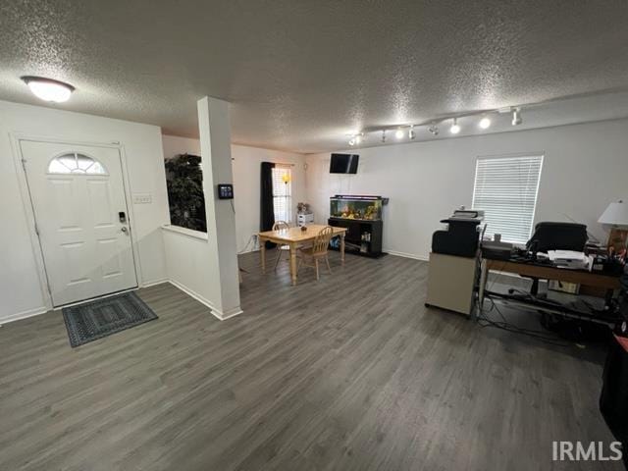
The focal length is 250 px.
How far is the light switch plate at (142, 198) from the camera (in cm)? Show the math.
Opposite edges: (132, 198), (152, 198)
Physical size ~ 28.7 cm
Apparent size = 152 - 132 = 20 px
Distance from the camera = focal length * physical size / apparent size = 250 * 28.7 / 20 = 358.8 cm
